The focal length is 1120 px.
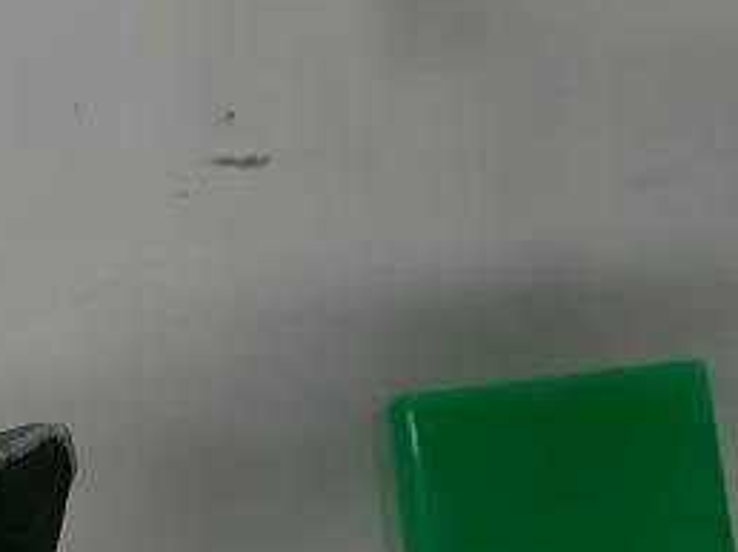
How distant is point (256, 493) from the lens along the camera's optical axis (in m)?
0.115

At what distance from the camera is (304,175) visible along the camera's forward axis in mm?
124

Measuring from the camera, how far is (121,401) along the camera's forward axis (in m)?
0.117

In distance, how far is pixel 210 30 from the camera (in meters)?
0.127

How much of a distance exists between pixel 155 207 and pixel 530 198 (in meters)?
0.041

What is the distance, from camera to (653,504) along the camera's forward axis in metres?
0.098

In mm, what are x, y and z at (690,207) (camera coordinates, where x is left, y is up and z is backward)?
(-36, 7, -126)

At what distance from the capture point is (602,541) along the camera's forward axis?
0.097 meters

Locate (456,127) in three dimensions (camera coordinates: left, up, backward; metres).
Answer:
(-0.010, 0.016, -0.126)

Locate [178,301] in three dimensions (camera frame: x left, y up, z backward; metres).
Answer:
(0.021, -0.003, -0.121)

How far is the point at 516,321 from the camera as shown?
4.80 inches

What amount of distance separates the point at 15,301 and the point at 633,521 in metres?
0.068

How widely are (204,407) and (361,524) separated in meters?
0.021

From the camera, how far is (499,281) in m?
0.123

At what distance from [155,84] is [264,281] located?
0.025 m

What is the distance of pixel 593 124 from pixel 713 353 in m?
0.029

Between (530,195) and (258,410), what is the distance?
38 millimetres

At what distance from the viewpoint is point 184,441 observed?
0.116 m
